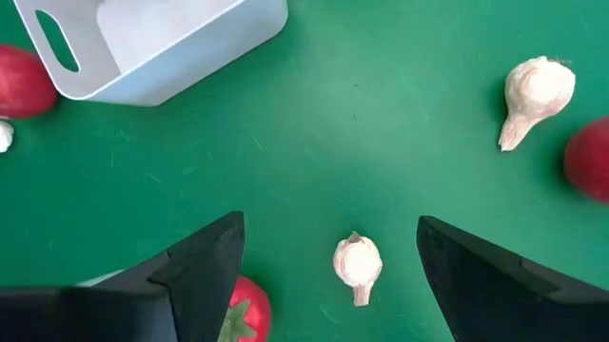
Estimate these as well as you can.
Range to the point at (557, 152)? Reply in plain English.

25.7 cm, roughly.

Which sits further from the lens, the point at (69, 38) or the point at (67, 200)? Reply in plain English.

I'd go with the point at (67, 200).

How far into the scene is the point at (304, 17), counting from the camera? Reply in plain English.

That's 28.5 cm.

